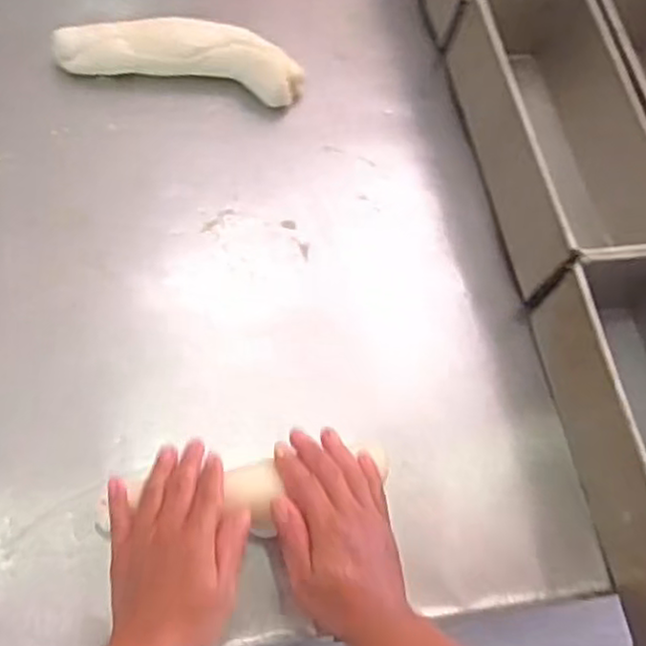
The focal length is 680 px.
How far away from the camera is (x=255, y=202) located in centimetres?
70.0

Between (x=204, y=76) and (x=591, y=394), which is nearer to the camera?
(x=591, y=394)

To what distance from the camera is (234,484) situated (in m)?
0.49

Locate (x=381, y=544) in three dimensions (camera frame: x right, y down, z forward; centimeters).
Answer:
(4.2, 16.2, 48.8)

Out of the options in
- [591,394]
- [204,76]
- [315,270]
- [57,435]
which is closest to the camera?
[57,435]

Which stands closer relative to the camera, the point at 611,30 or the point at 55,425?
the point at 55,425

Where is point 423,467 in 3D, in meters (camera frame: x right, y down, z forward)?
(0.085, 0.127, 0.595)

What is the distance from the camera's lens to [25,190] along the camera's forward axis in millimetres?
654

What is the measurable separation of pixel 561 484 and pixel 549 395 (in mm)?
82

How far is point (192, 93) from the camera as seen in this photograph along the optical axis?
0.74m

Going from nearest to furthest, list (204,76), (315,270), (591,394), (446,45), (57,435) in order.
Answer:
(57,435) → (591,394) → (315,270) → (204,76) → (446,45)

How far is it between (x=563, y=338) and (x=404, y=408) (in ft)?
0.49

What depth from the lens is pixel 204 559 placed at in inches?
17.57

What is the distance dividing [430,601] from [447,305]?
274mm

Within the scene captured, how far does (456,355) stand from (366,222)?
162 millimetres

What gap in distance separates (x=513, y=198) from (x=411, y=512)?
12.65 inches

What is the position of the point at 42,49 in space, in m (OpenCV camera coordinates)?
(-0.306, -0.292, 0.758)

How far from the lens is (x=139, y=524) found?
1.524 ft

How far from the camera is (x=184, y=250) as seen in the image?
65.5cm

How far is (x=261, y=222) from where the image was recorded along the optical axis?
69.1 centimetres

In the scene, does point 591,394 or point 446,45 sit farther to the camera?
point 446,45

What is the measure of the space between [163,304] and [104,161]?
0.17 metres

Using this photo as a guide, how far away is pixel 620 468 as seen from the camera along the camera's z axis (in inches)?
22.14
